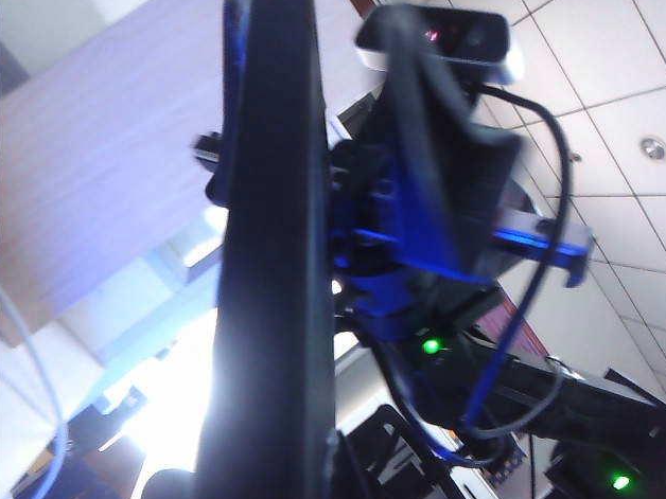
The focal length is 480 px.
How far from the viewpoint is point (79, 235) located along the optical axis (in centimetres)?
49.3

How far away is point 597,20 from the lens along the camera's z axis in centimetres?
232.7

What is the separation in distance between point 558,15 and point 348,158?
9.128 feet

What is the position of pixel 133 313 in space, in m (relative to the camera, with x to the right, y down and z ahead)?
(-0.255, 0.081, 0.622)

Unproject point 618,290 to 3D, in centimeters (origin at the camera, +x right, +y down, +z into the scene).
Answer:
(221.0, 32.0, 369.5)

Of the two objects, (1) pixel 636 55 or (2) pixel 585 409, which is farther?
(1) pixel 636 55

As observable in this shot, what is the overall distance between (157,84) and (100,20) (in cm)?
17.9

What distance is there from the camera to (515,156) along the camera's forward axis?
0.17 metres

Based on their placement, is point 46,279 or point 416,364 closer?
point 416,364

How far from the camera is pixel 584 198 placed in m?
3.31

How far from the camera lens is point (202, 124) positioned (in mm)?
503

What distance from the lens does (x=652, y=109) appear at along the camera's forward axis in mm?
2428

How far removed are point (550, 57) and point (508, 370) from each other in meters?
2.84

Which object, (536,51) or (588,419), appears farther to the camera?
(536,51)

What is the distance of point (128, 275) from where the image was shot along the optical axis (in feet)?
2.02

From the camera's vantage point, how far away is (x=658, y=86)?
2315mm

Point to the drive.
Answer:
[270,262]

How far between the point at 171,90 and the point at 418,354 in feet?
1.23
